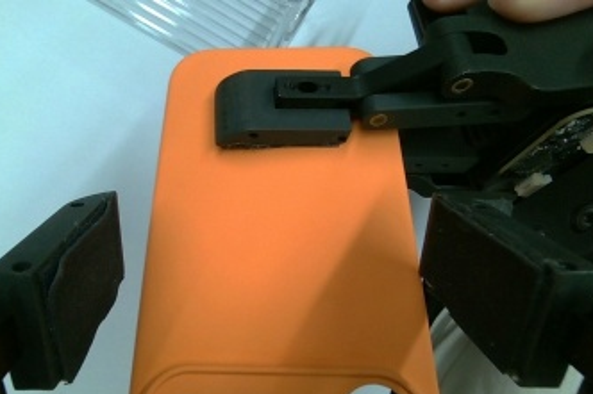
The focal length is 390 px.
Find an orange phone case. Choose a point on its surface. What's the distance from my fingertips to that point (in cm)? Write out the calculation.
Where the fingertips would meet: at (282, 220), depth ≈ 11.2 cm
Orange phone case: at (283, 321), depth ≈ 9.7 cm
Forward = object depth − fingertip depth = 9.7 − 11.2 = -1.5 cm
Right of the fingertips ≈ -0.1 cm
Down from the fingertips ≈ 2.5 cm
Total distance = √(forward² + right² + down²) = √((-1.5)² + (-0.1)² + 2.5²) = 2.9 cm
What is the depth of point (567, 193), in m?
0.12
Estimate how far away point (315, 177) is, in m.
0.11
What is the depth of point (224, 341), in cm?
9.5
